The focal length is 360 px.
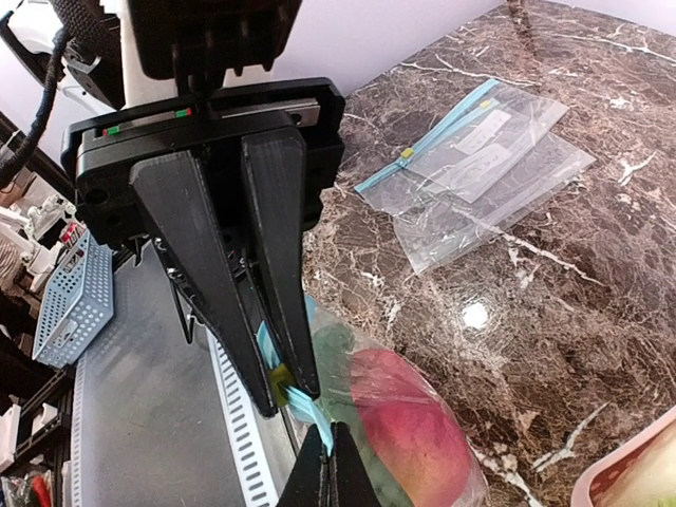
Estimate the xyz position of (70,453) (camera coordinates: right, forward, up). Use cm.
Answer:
(-44.4, 44.8, -34.3)

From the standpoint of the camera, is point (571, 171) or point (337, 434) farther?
point (571, 171)

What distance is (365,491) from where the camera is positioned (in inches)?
2.41

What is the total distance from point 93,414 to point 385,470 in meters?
0.58

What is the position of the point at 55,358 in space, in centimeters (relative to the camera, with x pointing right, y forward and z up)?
(-54.1, 55.7, -20.6)

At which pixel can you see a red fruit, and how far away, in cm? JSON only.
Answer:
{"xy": [407, 428], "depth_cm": 12.2}

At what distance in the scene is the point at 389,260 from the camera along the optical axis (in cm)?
36.7

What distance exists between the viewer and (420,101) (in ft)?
1.65

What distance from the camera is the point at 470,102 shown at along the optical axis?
430 mm

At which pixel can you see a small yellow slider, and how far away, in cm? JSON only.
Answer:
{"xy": [280, 376], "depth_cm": 10.2}

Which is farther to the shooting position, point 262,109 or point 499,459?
point 499,459

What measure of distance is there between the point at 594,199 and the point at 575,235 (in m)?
0.05

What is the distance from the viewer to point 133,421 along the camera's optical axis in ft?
1.36

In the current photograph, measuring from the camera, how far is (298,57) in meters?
0.58

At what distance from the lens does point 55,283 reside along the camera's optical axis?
745 millimetres

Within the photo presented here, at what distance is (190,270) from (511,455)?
248 millimetres

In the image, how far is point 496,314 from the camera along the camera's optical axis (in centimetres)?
27.6

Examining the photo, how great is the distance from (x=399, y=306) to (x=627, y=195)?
252 mm

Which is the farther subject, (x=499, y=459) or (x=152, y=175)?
(x=499, y=459)
